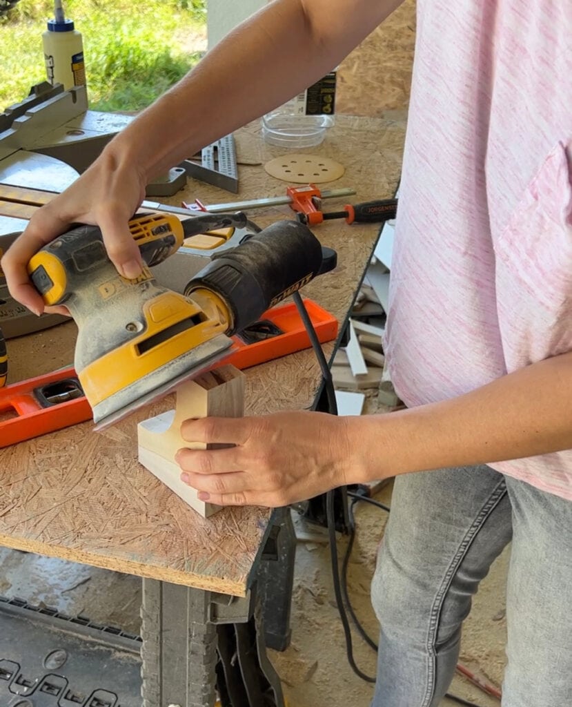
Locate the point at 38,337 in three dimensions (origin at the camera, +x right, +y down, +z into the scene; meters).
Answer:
(-0.33, -0.02, 0.99)

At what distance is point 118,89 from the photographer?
3883 millimetres

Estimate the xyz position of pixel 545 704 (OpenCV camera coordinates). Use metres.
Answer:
(0.29, 0.40, 0.83)

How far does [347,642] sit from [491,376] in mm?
887

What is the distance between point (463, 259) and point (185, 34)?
4179 mm

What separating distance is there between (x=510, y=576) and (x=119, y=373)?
516 millimetres

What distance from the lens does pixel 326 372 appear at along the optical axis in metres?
0.92

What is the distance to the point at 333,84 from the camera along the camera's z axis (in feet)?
5.02

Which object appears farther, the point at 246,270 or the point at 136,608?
the point at 136,608

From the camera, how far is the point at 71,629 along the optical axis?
3.97ft

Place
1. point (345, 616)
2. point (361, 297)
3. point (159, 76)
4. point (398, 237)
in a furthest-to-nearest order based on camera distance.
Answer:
point (159, 76), point (361, 297), point (345, 616), point (398, 237)

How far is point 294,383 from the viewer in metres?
0.91

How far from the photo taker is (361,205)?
1258 millimetres

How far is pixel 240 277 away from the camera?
0.75 m

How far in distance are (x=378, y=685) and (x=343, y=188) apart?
33.0 inches

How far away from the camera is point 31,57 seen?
3975 mm

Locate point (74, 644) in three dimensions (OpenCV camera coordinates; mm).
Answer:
(-344, 473, 1195)

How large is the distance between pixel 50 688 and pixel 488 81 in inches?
41.2

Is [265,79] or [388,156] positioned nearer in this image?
[265,79]

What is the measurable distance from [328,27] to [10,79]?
3.40 m

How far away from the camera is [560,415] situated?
0.60 m

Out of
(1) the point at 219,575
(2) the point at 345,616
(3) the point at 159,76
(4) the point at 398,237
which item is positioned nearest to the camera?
(1) the point at 219,575

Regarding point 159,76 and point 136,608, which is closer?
point 136,608
